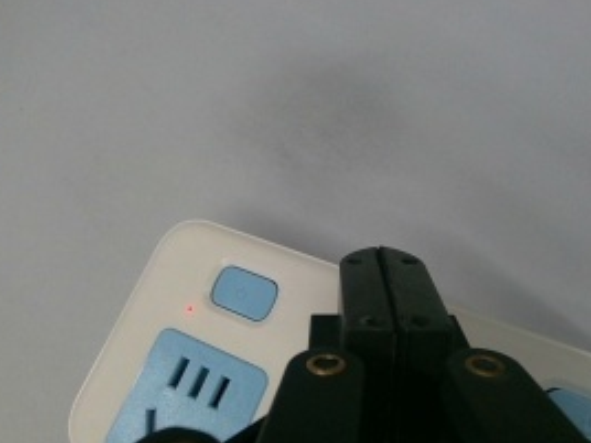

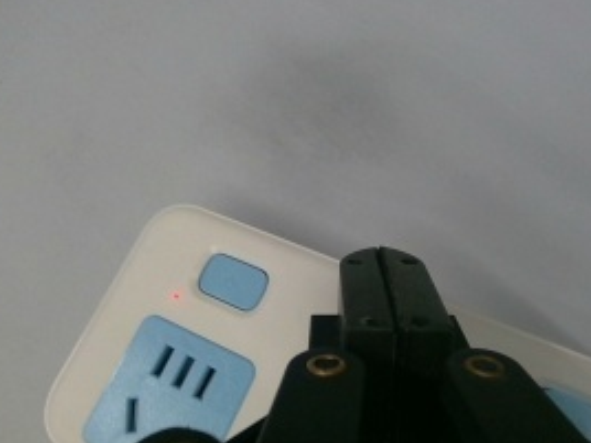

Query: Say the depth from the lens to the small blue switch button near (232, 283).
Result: 12.2 cm.
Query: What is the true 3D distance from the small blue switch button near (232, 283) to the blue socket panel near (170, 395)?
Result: 3.1 cm.
